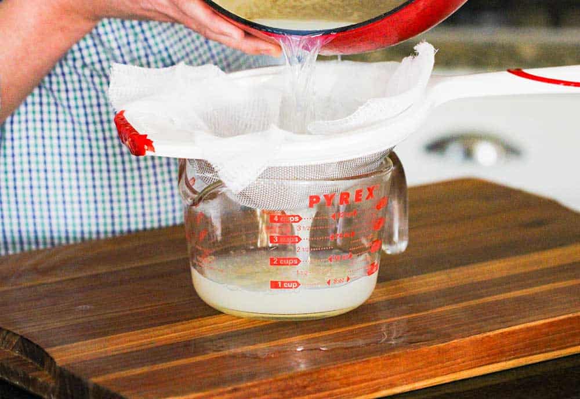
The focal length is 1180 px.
1. For the log: distance between the measuring cup handle at pixel (397,210) and the glass measuring cup at pixel (295,243)? Answer in a sentence.
The segment joining the measuring cup handle at pixel (397,210) and the glass measuring cup at pixel (295,243) has a length of 10.7 centimetres.
2. Need to know how much deeper the measuring cup handle at pixel (397,210) is than the spot at (256,158). Answer in a sentence.
The additional distance from the camera to the measuring cup handle at pixel (397,210), beyond the spot at (256,158), is 14.5 centimetres.
3. Is the spot at (307,193) more in the foreground than the spot at (14,205)? Reply YES or NO.
YES
4. Let me know the depth of the glass measuring cup at pixel (295,243). Answer in a sentence.
Measured from the camera, the glass measuring cup at pixel (295,243) is 82.6 centimetres away.
5. What's the depth of the spot at (334,94) in this frame? Answer in a sentence.
The spot at (334,94) has a depth from the camera of 91.9 centimetres.
